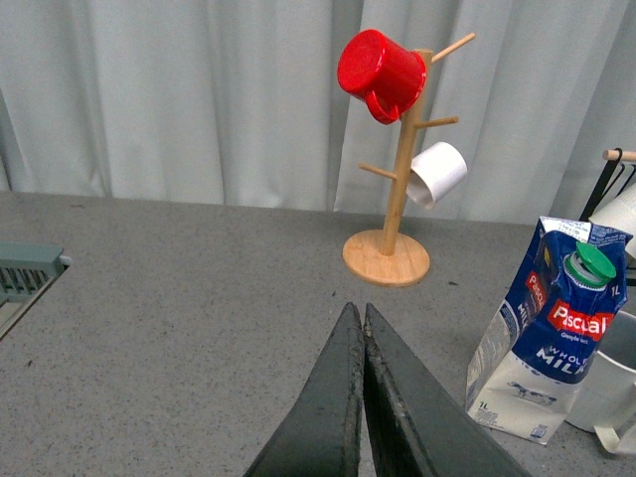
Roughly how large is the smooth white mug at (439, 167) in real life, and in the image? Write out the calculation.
Physical span: about 9.1 cm
Opposite edges: (409, 196), (456, 151)
Span in pixels = sqrt((456 - 409)^2 + (196 - 151)^2) = 65 px
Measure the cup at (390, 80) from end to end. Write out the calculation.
Physical span: about 9.2 cm
Opposite edges: (348, 42), (414, 102)
Span in pixels = sqrt((414 - 348)^2 + (102 - 42)^2) = 89 px
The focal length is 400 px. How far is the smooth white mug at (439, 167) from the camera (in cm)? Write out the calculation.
Depth = focal length * physical span / span in pixels = 400 * 9.1 / 65 = 56.0 cm
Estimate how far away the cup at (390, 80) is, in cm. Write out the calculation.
Depth = focal length * physical span / span in pixels = 400 * 9.2 / 89 = 41.3 cm
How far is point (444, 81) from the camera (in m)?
0.569
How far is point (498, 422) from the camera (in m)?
0.369
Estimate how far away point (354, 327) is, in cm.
8.7
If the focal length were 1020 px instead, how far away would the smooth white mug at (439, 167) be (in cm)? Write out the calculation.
Depth = focal length * physical span / span in pixels = 1020 * 9.1 / 65 = 142.8 cm
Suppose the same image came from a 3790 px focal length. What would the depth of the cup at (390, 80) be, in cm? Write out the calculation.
Depth = focal length * physical span / span in pixels = 3790 * 9.2 / 89 = 391.8 cm
